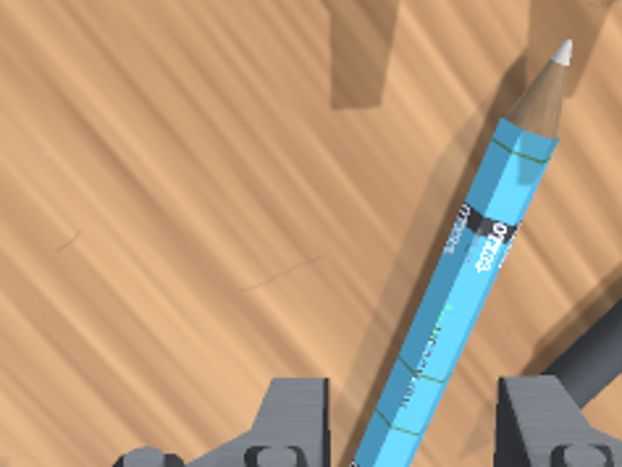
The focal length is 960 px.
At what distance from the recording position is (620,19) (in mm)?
153

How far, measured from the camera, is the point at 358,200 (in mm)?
165

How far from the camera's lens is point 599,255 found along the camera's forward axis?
169 millimetres

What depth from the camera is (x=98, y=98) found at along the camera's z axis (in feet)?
0.517

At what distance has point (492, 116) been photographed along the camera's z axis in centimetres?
15.9

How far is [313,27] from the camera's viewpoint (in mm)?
153

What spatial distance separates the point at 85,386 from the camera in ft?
0.587

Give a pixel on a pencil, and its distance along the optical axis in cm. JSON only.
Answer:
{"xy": [447, 313], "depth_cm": 16.2}
